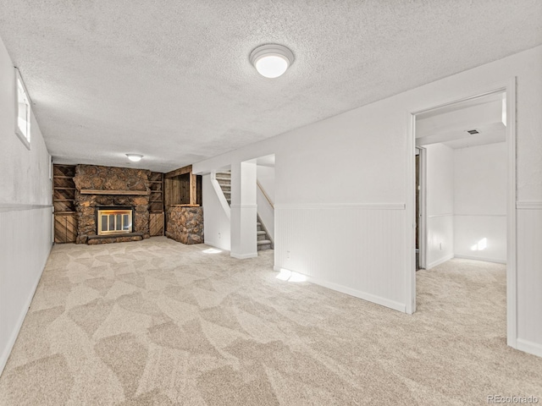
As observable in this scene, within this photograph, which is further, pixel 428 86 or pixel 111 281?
pixel 111 281

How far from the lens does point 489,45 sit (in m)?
1.84

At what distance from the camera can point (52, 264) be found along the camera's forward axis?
4.62 metres

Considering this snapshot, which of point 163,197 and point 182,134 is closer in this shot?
point 182,134

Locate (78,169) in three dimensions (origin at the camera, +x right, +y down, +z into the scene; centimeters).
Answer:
(-527, -92, 716)

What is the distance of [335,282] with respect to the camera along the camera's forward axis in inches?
127

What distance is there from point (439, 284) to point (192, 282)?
326cm

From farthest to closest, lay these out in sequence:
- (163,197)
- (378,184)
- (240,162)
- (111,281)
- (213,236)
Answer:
1. (163,197)
2. (213,236)
3. (240,162)
4. (111,281)
5. (378,184)

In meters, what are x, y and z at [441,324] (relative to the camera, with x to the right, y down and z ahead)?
(1.49, 1.06, 2.29)

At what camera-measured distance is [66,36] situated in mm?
1711

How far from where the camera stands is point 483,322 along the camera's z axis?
2.32 meters

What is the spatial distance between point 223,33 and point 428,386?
2477 millimetres

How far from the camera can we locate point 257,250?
5891 mm

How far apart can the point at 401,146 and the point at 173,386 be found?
271cm

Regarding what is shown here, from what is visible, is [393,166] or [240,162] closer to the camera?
[393,166]

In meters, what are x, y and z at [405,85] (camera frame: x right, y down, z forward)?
(1.26, -1.10, 2.45)

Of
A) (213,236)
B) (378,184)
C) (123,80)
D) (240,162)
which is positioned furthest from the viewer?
(213,236)

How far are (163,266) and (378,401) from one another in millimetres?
3805

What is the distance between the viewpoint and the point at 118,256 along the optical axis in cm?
529

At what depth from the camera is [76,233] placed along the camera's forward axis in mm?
7559

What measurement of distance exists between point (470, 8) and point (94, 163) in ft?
26.7

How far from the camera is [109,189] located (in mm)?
7598

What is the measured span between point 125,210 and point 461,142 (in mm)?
8571
